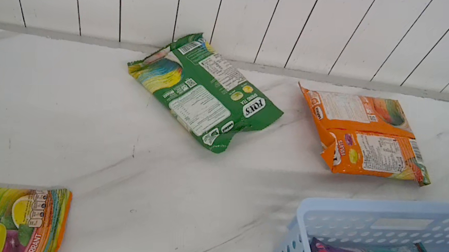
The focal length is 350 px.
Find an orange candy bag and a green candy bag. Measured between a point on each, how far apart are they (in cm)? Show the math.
Orange candy bag: at (363, 128), depth ≈ 46.0 cm
Green candy bag: at (192, 78), depth ≈ 45.8 cm
Gap across the image ≈ 23.4 cm
Depth gap = 46.0 - 45.8 = 0.2 cm
Total distance = √(gap across the image² + depth gap²) = √(23.4² + 0.2²) = 23.4 cm
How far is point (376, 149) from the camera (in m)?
0.448
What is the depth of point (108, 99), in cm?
43.9
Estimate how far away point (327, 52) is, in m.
0.515
